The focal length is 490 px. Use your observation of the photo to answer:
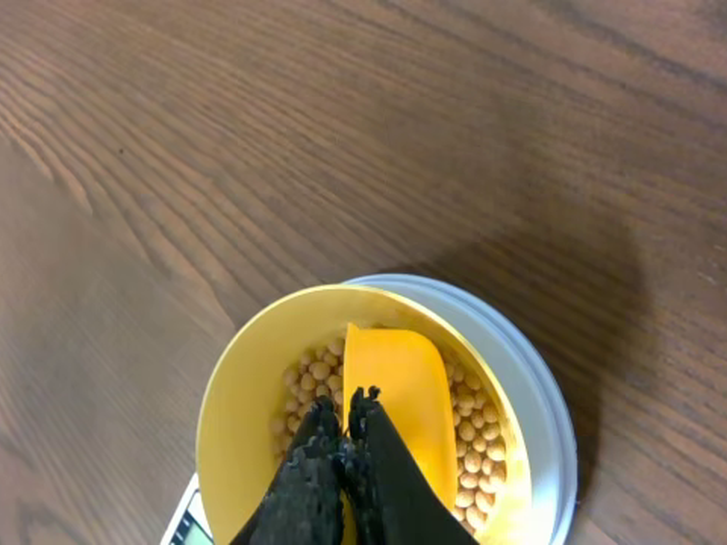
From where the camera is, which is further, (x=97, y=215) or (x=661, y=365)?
(x=97, y=215)

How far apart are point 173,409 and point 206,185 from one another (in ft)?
0.467

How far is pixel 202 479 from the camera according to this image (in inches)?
7.10

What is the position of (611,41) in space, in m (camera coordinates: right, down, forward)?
(0.109, -0.102, 0.223)

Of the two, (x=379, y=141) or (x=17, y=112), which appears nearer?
(x=379, y=141)

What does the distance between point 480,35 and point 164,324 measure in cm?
24.8

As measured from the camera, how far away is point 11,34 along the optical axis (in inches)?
16.73

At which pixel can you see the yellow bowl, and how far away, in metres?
(246,409), 0.192 metres

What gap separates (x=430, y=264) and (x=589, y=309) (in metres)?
0.072

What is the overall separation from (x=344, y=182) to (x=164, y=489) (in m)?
0.215

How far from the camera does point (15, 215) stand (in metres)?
0.388

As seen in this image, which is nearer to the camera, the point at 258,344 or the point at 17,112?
the point at 258,344

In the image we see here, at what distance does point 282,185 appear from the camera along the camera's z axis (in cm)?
28.4

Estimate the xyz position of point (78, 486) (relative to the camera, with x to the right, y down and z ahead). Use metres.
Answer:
(-0.196, 0.147, 0.323)

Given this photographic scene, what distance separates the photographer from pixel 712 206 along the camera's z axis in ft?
0.660

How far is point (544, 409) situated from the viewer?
0.184 metres

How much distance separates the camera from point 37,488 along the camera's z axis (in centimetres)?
34.0

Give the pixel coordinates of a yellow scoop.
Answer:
(396, 380)

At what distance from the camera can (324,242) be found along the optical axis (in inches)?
10.58
